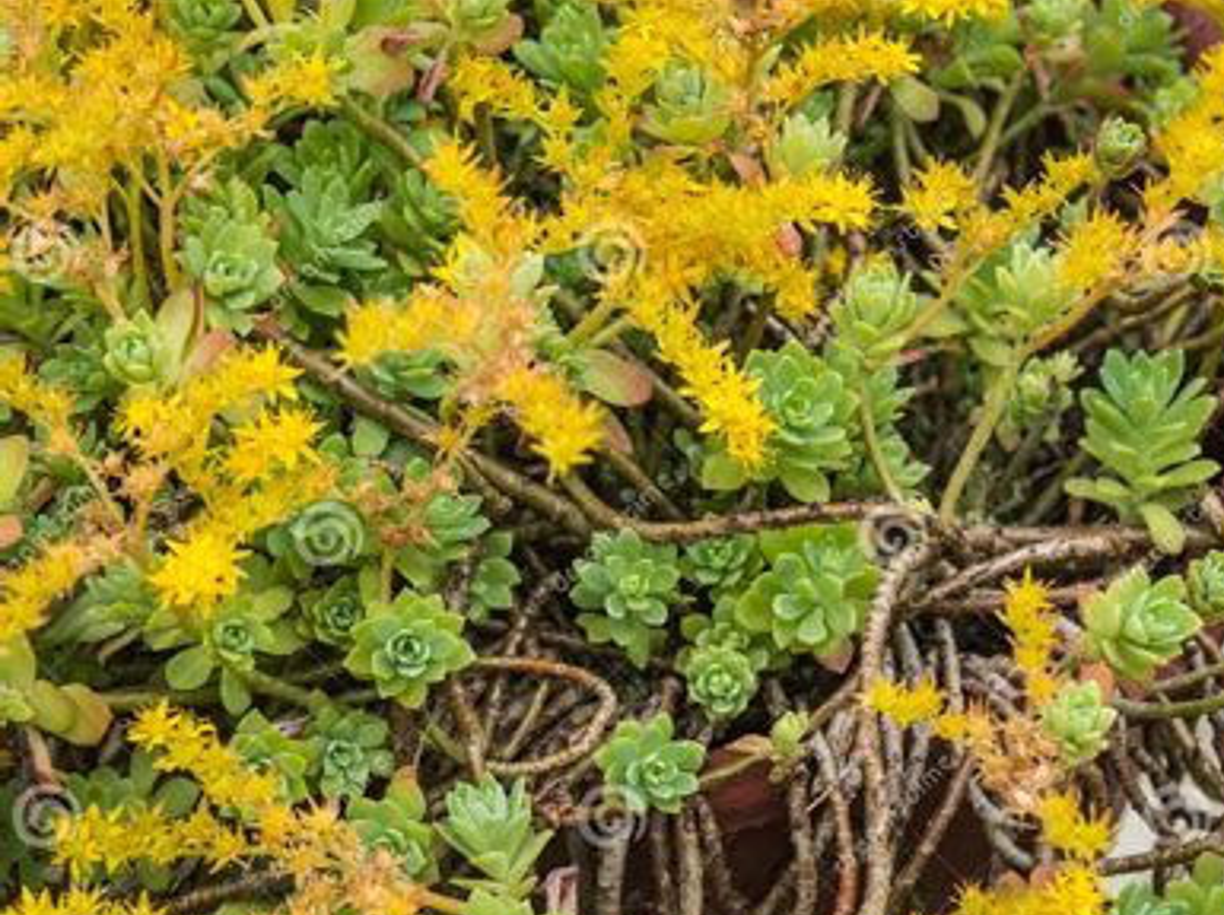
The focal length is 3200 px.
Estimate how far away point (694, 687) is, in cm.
77.6
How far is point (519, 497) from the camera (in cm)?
79.2
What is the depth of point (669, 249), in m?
0.77
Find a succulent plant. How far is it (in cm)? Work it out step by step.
Position in the image: (1146, 443)
Endpoints: (1142, 351), (1162, 548)
Size in pixels = sqrt((1162 - 1142)^2 + (548 - 351)^2) = 198 px
True size: about 5.0 cm
Distance from the camera = focal length * true size / size in pixels = 3200 * 5.0 / 198 = 80.8 cm
